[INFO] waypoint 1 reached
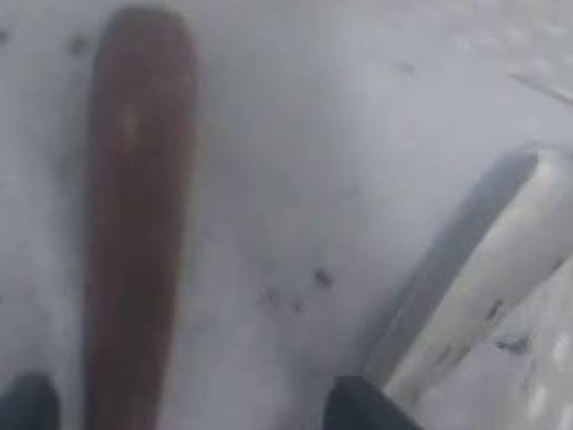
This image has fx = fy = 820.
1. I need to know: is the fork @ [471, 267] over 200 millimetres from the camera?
no
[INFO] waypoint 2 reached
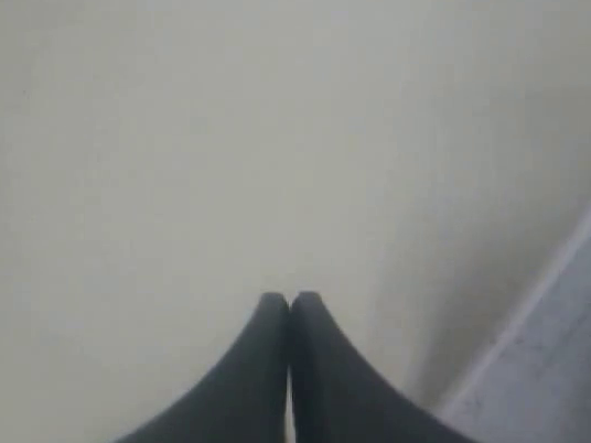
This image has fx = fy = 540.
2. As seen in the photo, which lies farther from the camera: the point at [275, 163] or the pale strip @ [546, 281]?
the point at [275, 163]
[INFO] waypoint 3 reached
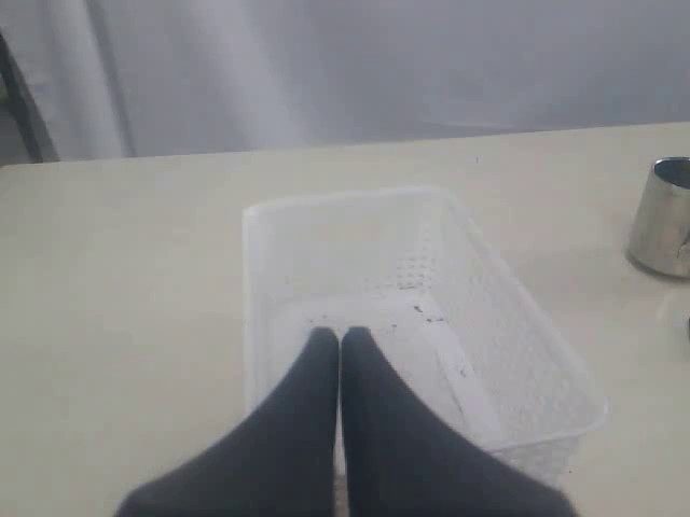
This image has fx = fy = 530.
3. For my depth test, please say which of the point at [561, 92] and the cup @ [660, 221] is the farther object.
the point at [561, 92]
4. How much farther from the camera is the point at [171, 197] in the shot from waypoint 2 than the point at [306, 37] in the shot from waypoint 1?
150 millimetres
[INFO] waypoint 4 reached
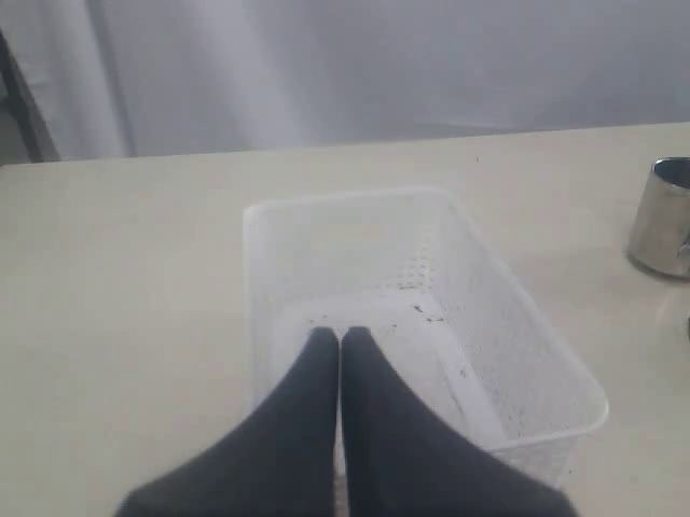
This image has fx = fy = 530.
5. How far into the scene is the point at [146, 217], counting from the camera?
547 millimetres
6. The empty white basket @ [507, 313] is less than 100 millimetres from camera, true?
no
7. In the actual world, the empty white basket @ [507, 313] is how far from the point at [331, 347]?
234 millimetres
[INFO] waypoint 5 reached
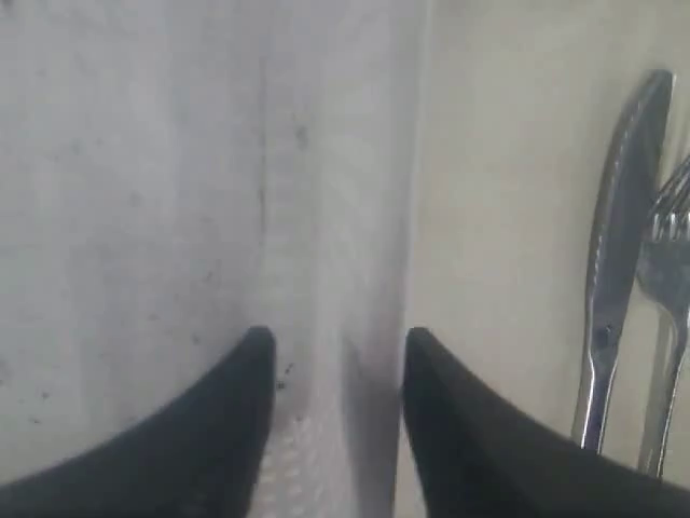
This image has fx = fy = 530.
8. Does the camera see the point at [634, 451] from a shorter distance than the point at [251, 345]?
no
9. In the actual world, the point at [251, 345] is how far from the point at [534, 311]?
141 millimetres
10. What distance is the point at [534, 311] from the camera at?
209 millimetres
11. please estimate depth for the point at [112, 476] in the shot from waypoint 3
298 millimetres
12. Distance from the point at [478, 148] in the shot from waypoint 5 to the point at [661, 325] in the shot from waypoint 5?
105 millimetres
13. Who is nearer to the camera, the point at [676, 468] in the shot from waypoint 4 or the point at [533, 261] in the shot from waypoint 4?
the point at [676, 468] in the shot from waypoint 4
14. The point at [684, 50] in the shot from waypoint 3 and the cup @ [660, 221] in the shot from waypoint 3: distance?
511 millimetres
